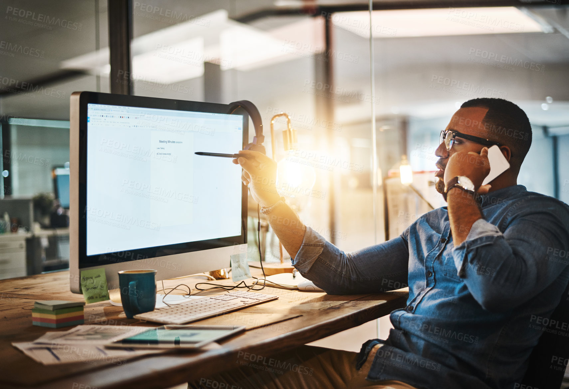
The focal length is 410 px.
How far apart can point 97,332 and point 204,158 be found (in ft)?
1.88

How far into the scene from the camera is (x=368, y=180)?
2107 mm

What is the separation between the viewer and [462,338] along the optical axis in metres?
0.98

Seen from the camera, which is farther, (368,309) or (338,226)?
(338,226)

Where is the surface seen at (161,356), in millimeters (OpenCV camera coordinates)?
(-206, 272, 688)

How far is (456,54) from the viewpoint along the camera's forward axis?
1.81m

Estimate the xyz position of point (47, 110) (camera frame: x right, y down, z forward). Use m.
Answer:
(-2.02, -0.72, 3.51)

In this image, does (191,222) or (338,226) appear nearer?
(191,222)

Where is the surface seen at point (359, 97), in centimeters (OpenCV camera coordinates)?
(40, -51, 216)

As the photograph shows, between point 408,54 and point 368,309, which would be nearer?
point 368,309

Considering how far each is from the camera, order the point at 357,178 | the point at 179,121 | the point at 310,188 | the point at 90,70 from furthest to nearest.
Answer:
the point at 90,70, the point at 357,178, the point at 310,188, the point at 179,121

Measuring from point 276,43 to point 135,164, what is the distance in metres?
1.78

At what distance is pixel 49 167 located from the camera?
3.82 meters

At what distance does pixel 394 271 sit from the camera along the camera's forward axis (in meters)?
1.28

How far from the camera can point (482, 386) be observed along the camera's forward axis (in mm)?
916

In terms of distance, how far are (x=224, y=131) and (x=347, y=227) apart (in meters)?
1.18

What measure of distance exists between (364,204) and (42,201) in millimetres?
3440

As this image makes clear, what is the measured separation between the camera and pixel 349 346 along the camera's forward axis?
212 cm

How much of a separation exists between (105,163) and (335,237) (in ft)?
5.08

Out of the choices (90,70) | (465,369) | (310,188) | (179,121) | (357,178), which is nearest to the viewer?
(465,369)

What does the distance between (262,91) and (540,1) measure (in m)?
1.50

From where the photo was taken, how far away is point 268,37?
8.64ft

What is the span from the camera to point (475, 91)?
5.75 ft
